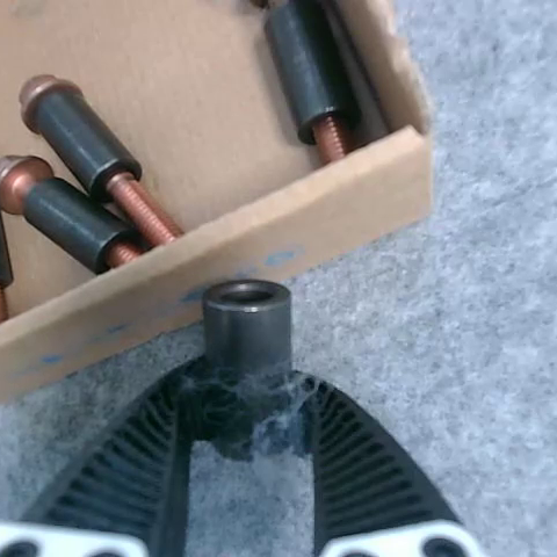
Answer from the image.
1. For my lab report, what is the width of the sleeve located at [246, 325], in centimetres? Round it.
My estimate is 2 cm.
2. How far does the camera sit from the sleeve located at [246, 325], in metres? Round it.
Roughly 0.11 m from the viewpoint.
